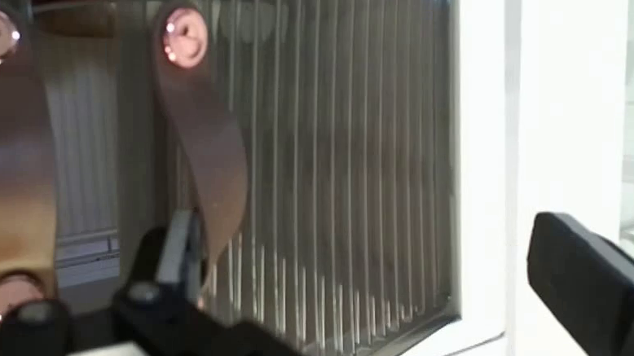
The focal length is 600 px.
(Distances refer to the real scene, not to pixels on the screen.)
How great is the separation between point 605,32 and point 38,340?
2.276ft

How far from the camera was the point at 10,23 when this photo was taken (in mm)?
162

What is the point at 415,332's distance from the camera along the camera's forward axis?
30.0 cm

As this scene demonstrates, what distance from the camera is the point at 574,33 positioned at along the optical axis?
2.103 feet

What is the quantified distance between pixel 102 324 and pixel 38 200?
0.070 m

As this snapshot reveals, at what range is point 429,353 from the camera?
0.996ft

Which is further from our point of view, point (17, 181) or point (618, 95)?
point (618, 95)

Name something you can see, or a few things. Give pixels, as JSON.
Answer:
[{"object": "handle", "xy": [215, 158]}, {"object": "doors", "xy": [348, 113]}]

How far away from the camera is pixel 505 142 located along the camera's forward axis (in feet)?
2.065

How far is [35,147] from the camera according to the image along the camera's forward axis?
163 millimetres

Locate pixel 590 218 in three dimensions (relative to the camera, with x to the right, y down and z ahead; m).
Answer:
(0.301, 0.045, 0.703)

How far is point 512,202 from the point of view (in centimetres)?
64.2

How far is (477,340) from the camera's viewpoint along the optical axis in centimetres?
32.3

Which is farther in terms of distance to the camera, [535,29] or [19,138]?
[535,29]

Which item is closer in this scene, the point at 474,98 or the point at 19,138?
the point at 19,138

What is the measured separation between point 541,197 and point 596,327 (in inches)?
21.29

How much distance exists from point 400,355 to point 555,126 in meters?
0.431

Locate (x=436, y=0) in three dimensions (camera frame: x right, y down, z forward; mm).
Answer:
(55, -83, 285)
